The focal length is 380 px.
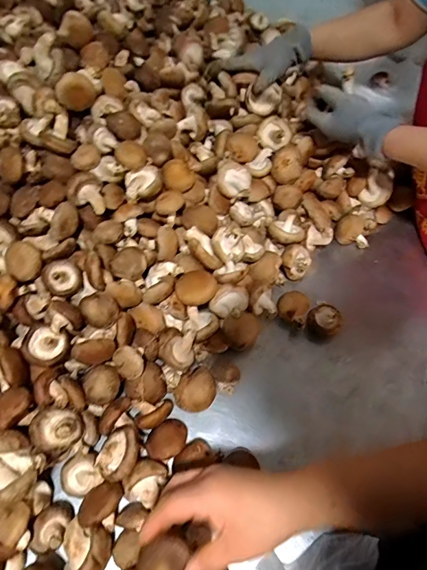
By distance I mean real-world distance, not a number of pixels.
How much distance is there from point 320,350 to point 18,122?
1.692 feet

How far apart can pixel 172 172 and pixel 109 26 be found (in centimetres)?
31.1

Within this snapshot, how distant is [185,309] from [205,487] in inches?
9.19

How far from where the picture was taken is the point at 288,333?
54.8cm

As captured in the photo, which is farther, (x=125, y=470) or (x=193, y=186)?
(x=193, y=186)

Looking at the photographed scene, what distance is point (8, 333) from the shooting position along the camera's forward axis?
18.88 inches

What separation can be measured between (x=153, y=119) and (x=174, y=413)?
16.89 inches

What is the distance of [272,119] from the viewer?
0.625 m

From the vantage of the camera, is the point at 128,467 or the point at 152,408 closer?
the point at 128,467

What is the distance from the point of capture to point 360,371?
52.4cm

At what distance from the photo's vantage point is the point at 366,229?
626 millimetres

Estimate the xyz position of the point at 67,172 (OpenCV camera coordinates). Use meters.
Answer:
(-0.193, -0.149, 0.508)

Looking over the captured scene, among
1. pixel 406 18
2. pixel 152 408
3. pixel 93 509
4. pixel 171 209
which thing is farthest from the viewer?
pixel 406 18

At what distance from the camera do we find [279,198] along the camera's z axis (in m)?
0.621

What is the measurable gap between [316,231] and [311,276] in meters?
0.074

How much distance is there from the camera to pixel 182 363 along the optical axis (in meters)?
0.458

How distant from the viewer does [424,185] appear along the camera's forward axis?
599 mm

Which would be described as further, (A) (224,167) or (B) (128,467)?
(A) (224,167)

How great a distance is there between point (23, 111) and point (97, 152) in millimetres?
136

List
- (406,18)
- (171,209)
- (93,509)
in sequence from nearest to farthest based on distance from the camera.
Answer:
(93,509)
(171,209)
(406,18)

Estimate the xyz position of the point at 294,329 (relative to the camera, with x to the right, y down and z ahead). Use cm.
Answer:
(11.5, 6.4, 54.6)

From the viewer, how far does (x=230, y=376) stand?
476 millimetres

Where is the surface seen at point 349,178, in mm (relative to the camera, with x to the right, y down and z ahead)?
(229, -179, 649)
